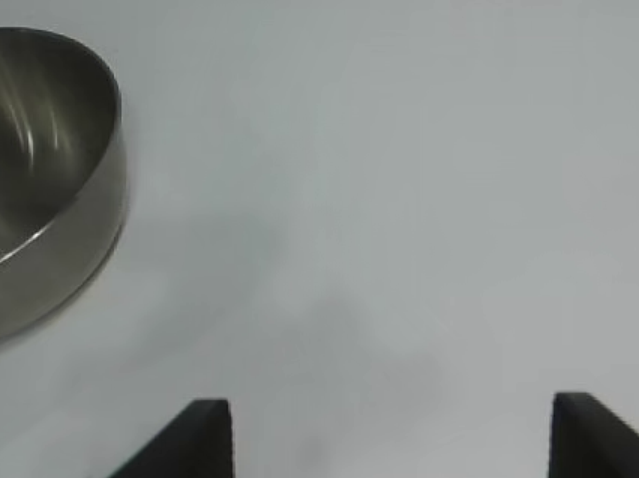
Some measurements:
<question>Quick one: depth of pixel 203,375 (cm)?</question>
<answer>Approximately 33.8 centimetres.</answer>
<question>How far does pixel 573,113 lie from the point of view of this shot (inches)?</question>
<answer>Approximately 17.1 inches.</answer>
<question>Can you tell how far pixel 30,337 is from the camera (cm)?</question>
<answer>Approximately 36.4 centimetres.</answer>
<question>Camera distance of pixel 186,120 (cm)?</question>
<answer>Approximately 46.8 centimetres.</answer>
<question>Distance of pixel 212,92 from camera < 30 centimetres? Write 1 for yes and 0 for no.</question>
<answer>0</answer>
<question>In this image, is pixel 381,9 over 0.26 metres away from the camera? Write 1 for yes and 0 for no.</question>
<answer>1</answer>
